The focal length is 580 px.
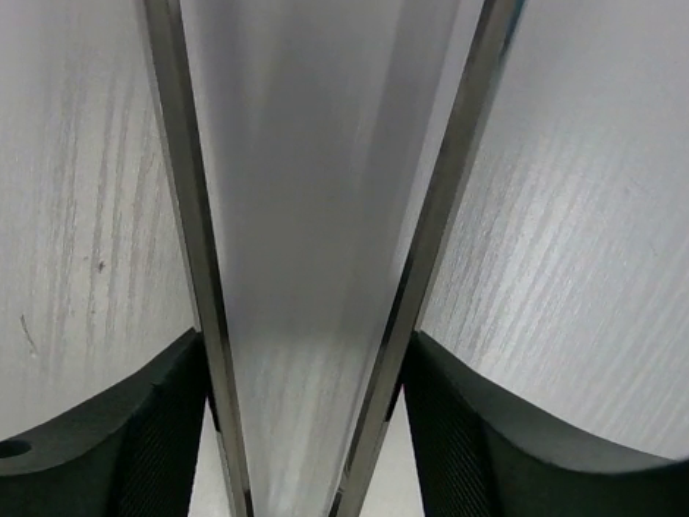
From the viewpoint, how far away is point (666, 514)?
4.6 centimetres

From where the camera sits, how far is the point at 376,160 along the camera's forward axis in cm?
13.7

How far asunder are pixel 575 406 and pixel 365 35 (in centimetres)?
11.5

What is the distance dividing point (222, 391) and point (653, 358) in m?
0.12

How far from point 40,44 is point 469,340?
0.413ft

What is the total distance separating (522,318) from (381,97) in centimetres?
6.9

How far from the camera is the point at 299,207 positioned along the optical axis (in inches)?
5.50

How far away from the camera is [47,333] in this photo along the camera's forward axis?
0.488ft

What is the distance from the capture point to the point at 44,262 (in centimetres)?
14.2

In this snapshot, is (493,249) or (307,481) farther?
(307,481)

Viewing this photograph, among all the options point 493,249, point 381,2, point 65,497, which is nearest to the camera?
point 65,497

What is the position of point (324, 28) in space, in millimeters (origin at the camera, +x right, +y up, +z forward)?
(-4, 50, 126)

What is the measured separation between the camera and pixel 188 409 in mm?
122

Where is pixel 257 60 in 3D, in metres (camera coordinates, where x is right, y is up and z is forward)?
(-0.019, 0.044, 0.128)

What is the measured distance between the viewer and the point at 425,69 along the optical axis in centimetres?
13.1

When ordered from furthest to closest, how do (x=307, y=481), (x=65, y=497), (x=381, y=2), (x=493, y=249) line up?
(x=307, y=481) → (x=493, y=249) → (x=381, y=2) → (x=65, y=497)

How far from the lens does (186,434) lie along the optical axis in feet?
0.40

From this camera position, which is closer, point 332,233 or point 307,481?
point 332,233

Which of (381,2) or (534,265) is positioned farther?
(534,265)

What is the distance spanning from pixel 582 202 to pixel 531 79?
33 mm

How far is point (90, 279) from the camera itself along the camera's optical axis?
0.14 m

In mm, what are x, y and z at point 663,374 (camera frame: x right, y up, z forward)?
(88, -32, 162)

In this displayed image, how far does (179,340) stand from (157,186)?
0.04 metres
